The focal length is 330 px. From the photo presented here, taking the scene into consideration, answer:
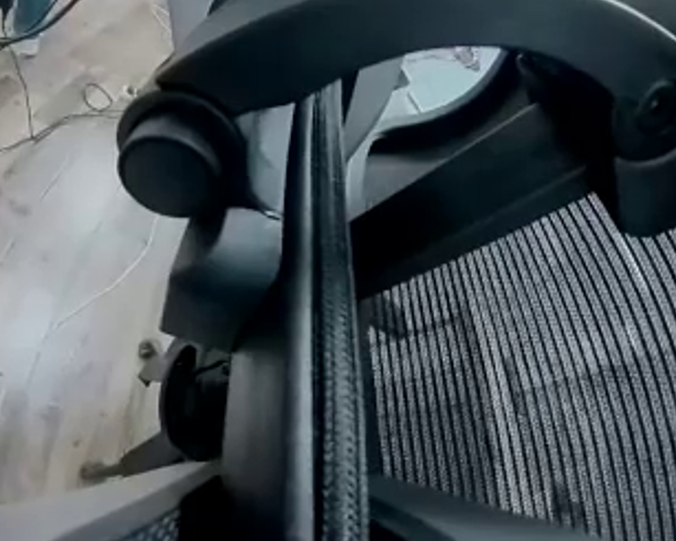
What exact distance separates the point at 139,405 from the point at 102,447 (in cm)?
16.4

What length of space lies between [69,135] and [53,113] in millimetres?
112

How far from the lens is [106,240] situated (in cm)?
90.0

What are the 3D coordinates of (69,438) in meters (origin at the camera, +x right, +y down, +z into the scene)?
(-0.660, 0.418, 0.595)

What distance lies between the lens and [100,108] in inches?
41.31

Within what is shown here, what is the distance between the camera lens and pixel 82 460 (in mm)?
598

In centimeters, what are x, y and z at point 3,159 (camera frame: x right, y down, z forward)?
(-97.5, -37.6, 67.8)

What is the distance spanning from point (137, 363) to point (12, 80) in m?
1.12

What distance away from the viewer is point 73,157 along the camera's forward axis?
0.89 m

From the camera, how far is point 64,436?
1.929ft

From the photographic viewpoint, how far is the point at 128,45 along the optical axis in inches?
51.35

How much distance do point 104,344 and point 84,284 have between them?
18.9cm

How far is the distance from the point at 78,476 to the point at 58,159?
3.229 ft

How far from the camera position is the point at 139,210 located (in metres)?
1.05

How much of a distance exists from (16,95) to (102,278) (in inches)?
29.78

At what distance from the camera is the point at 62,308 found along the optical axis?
0.71 metres

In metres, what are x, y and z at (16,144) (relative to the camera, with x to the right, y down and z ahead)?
(-0.977, -0.440, 0.726)

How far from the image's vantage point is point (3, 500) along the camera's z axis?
0.40 metres
